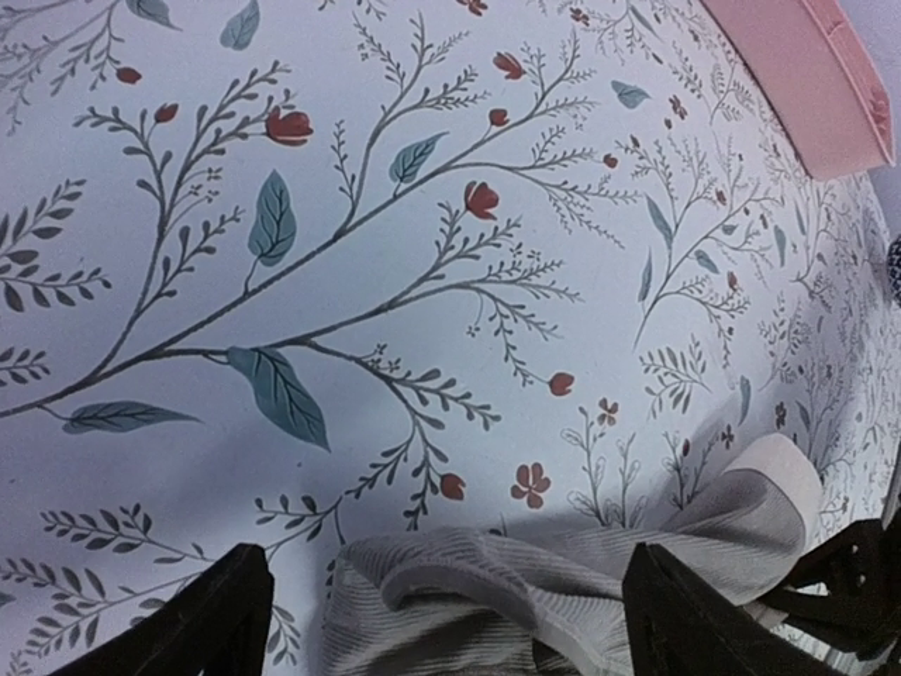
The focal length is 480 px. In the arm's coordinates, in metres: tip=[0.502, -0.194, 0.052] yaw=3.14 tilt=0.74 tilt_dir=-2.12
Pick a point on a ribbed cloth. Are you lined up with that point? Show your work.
Ribbed cloth: at (461, 602)
Where the gripper would land if it went straight down: (384, 528)
Error right in the picture ≈ 0.018 m
Error up in the picture ≈ -0.021 m
Picture right, in the arm's axes = (cos(yaw), sin(yaw)) = (cos(3.14), sin(3.14)) = (-1.000, 0.002)
Picture up, in the arm's axes = (-sin(yaw), cos(yaw)) = (-0.002, -1.000)
Move = error right × picture right + error up × picture up = 0.018 × (-1.000, 0.002) + (-0.021) × (-0.002, -1.000) = (-0.018, 0.021) m
New position = tip + move = (0.502, -0.194) + (-0.018, 0.021) = (0.484, -0.173) m
Distance to move = √((-0.018)² + 0.021²) = 0.028 m
Lined up (within 0.02 m)? 0.028 ≥ 0.02, so no
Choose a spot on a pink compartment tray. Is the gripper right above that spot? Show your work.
Pink compartment tray: at (805, 55)
Where the gripper would land if it went straight down: (384, 528)
Error right in the picture ≈ 0.315 m
Error up in the picture ≈ 0.296 m
Picture right, in the arm's axes = (cos(yaw), sin(yaw)) = (cos(3.14), sin(3.14)) = (-1.000, 0.002)
Picture up, in the arm's axes = (-sin(yaw), cos(yaw)) = (-0.002, -1.000)
Move = error right × picture right + error up × picture up = 0.315 × (-1.000, 0.002) + 0.296 × (-0.002, -1.000) = (-0.316, -0.295) m
New position = tip + move = (0.502, -0.194) + (-0.316, -0.295) = (0.186, -0.489) m
Distance to move = √((-0.316)² + (-0.295)²) = 0.432 m
Lined up (within 0.02 m)? 0.432 ≥ 0.02, so no
